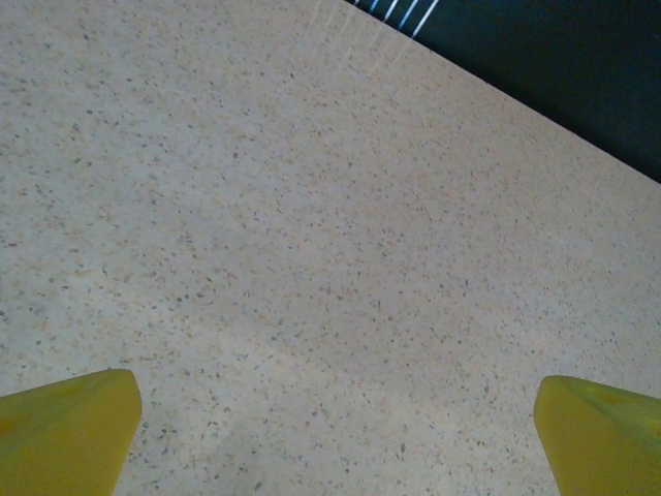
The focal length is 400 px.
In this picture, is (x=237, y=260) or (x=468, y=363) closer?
(x=237, y=260)

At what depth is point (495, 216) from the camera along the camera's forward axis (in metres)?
0.380

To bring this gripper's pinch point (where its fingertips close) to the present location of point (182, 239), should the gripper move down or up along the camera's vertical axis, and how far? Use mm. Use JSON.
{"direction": "up", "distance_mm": 40}

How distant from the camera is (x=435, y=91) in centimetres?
42.1

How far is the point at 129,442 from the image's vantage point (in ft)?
0.301

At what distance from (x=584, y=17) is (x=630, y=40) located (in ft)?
0.190

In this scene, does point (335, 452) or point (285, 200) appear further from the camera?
point (285, 200)

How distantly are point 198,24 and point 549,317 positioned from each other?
39.5cm

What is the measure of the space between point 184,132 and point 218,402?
186 mm

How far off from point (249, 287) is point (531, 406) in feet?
0.773

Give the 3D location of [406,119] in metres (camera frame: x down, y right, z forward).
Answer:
(-0.123, 0.073, 0.386)

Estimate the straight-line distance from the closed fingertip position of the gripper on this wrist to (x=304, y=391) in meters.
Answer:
0.167

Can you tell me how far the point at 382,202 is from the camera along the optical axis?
13.15 inches

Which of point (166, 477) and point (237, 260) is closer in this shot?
point (166, 477)

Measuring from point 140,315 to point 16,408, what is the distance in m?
0.169

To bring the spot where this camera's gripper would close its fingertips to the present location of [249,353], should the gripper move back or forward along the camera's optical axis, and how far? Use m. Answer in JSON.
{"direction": "forward", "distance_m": 0.153}

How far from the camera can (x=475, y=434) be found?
28.2 centimetres

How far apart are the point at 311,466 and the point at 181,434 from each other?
0.077m

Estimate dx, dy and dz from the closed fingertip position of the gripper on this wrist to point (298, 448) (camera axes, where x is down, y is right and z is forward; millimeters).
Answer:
(84, -20, 142)

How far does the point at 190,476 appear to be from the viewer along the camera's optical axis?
210 mm

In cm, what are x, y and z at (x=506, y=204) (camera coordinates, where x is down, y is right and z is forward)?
(-4.3, 17.3, 39.3)

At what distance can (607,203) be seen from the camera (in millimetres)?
463

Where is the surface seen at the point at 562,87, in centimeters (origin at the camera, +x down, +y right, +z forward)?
(-18.7, 27.1, 46.5)

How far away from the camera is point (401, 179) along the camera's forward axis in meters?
0.353

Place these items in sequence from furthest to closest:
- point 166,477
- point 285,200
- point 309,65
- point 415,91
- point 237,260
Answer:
1. point 415,91
2. point 309,65
3. point 285,200
4. point 237,260
5. point 166,477

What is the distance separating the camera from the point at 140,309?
0.233m

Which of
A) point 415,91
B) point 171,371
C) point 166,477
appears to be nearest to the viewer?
point 166,477
